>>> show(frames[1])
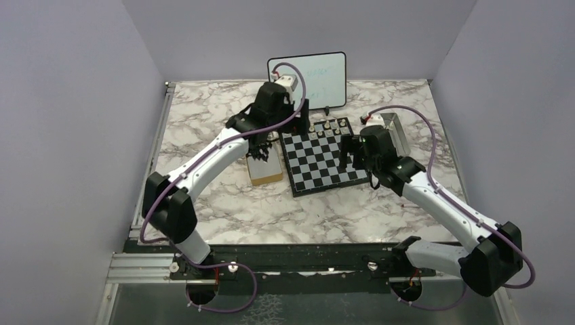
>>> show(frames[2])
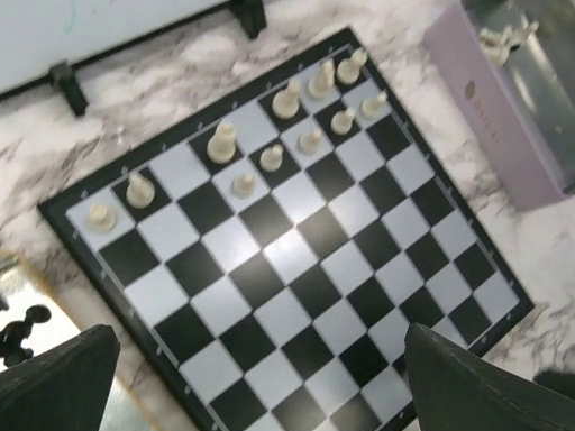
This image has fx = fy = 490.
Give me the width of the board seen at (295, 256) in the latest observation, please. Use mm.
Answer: 278mm
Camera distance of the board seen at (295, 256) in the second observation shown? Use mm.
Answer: 363mm
